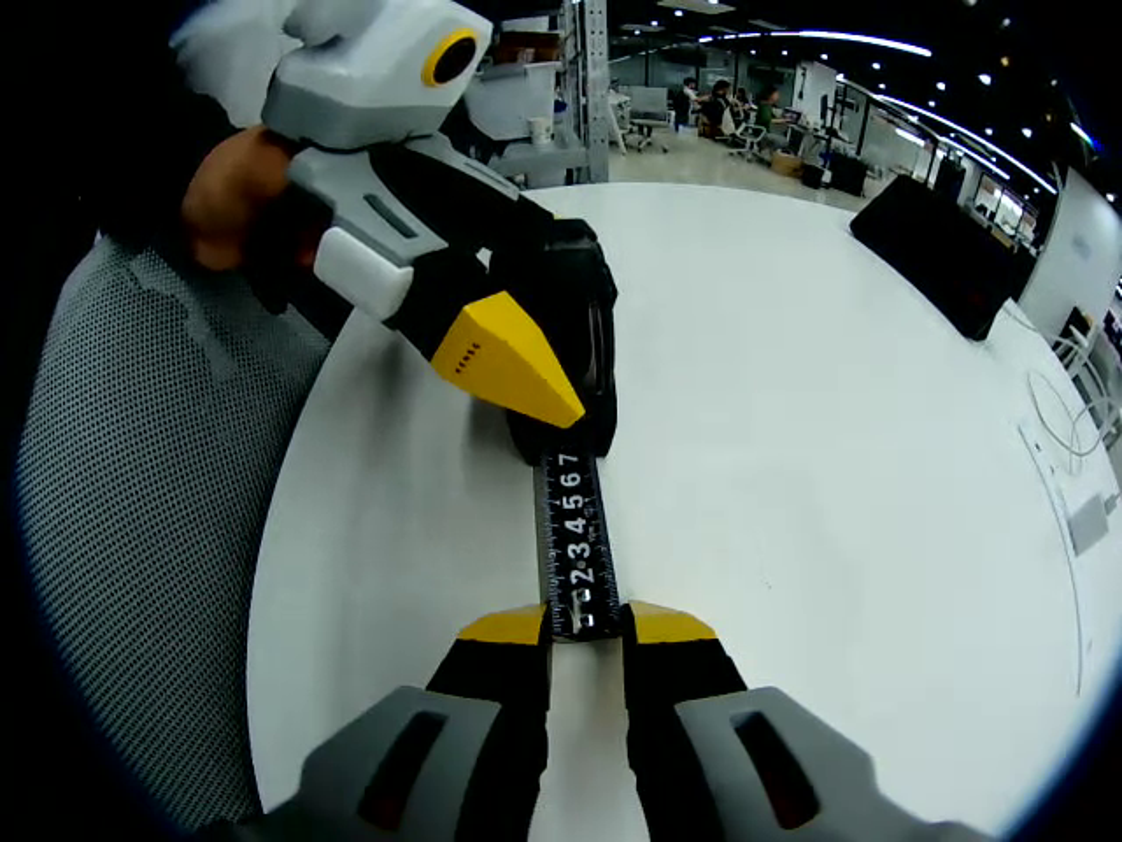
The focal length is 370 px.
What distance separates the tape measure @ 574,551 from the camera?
5 in

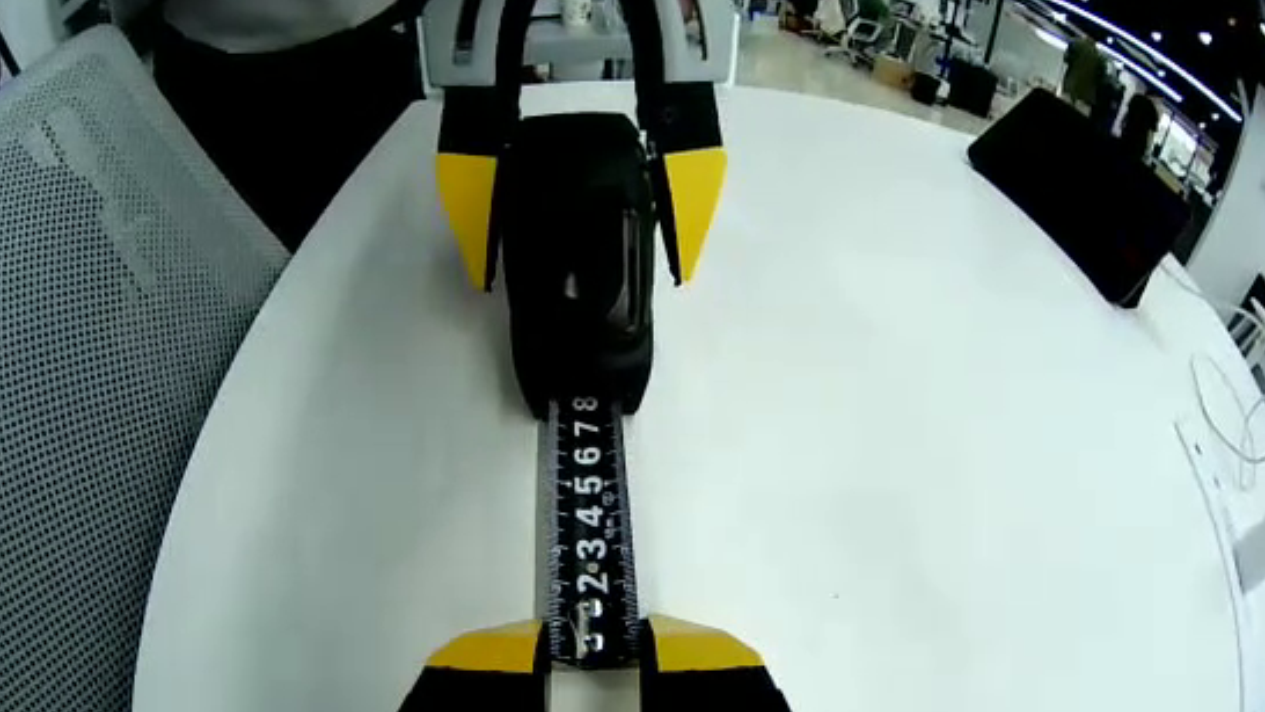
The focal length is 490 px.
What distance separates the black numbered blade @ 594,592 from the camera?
5 in

